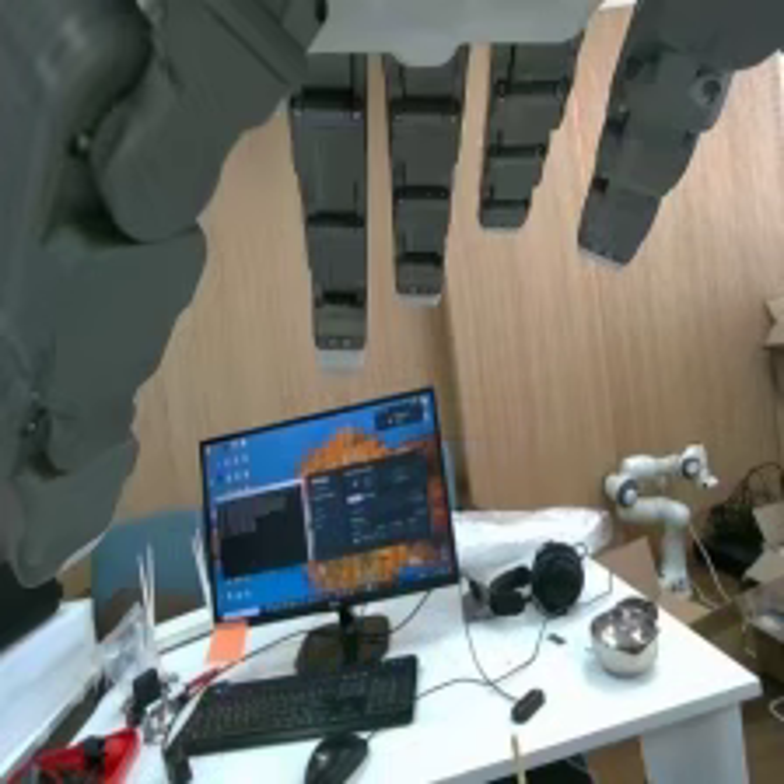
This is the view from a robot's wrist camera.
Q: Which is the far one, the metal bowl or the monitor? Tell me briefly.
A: The monitor is further.
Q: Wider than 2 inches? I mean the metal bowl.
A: yep
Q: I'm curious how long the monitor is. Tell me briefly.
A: It measures roughly 21.3 inches.
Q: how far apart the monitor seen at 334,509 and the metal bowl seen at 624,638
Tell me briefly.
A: I get 23.2 inches.
